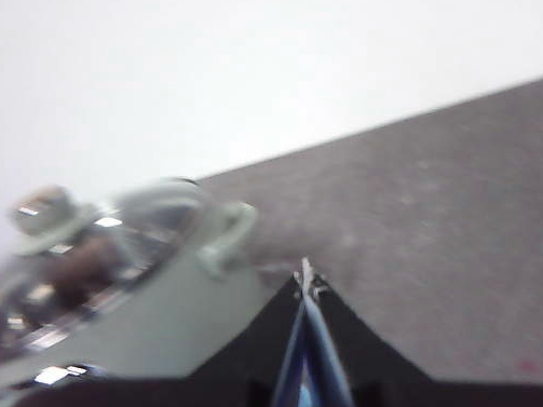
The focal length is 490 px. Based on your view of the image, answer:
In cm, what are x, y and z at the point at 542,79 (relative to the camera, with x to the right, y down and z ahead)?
(39.7, -18.2, 68.7)

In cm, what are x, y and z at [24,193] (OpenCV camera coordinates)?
(-52.5, -2.1, 108.3)

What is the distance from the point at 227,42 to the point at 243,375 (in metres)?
0.78

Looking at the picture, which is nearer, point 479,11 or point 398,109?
point 479,11

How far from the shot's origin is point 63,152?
3.286 feet

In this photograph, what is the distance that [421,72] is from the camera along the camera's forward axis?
0.73m

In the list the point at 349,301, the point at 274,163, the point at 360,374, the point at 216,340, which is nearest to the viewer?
the point at 360,374

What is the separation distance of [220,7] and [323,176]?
0.32 m

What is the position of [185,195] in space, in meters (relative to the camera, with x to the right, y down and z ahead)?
(-0.079, -0.007, 0.453)

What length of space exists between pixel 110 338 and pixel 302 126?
0.58 m

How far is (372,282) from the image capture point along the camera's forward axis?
44.9 cm

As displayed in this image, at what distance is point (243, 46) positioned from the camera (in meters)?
0.79

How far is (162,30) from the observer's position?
0.82 m

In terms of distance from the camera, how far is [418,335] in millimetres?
370

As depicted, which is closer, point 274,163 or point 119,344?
point 119,344

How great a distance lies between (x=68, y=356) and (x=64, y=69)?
0.72m

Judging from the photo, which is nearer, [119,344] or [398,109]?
[119,344]

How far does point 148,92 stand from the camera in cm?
88.5

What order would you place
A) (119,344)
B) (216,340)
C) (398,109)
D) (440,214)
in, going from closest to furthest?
(119,344) < (216,340) < (440,214) < (398,109)

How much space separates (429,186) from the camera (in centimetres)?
55.9

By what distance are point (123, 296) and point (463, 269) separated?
0.900 feet

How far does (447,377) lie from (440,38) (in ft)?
1.76

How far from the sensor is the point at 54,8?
839mm
